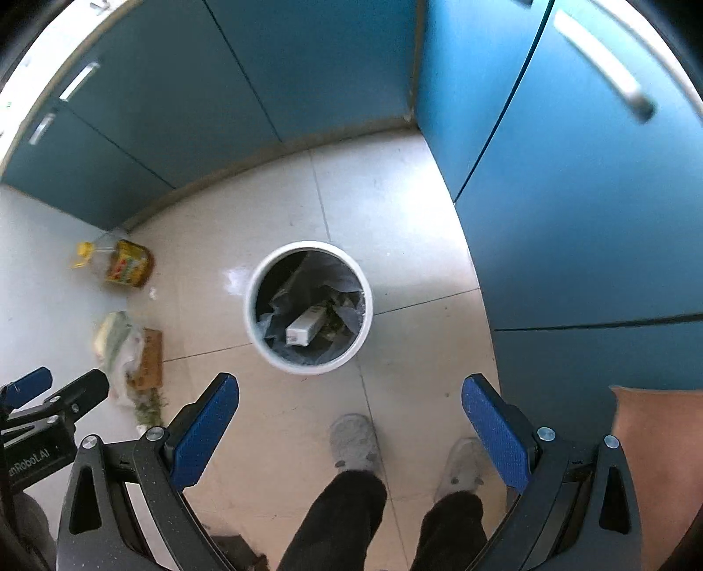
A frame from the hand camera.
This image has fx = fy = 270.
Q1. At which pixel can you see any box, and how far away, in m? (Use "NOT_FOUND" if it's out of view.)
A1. 306,332, 0.549 meters

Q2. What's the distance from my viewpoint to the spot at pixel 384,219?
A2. 0.751 meters

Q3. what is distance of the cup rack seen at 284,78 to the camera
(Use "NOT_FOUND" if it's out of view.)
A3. NOT_FOUND

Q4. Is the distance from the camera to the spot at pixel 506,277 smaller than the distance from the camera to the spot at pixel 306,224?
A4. yes

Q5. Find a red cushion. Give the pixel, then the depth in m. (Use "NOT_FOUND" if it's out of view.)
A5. NOT_FOUND

